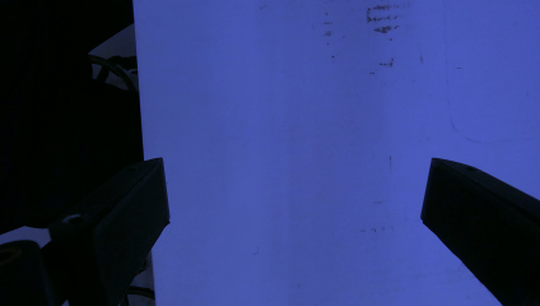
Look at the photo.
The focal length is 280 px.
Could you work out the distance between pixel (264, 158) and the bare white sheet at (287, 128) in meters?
Straight line: 0.037 m.

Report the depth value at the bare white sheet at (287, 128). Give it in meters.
Somewhere near 0.269 m.

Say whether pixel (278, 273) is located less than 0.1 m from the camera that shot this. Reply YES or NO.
NO

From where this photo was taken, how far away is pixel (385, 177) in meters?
Roughly 0.272 m from the viewpoint.

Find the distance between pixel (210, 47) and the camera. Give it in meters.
Estimated at 0.265 m.

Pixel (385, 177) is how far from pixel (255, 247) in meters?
Roughly 0.145 m in a straight line.

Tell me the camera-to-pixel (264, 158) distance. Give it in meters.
Roughly 0.269 m from the viewpoint.

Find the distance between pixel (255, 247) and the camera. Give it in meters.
0.271 m from the camera.

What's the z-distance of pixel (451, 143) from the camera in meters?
Somewhere near 0.273 m.

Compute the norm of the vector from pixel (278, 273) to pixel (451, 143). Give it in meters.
Estimated: 0.215 m.

